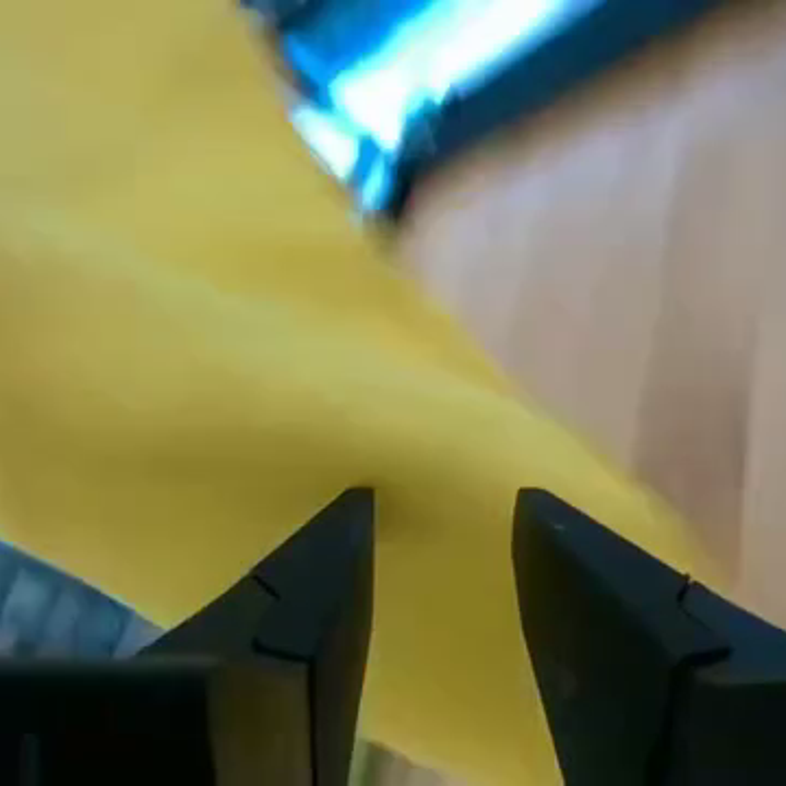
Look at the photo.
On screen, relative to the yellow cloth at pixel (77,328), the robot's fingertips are lower.
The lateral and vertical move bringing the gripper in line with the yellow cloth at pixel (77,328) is 6 centimetres to the left and 2 centimetres up.
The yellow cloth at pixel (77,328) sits 12 centimetres from the camera.
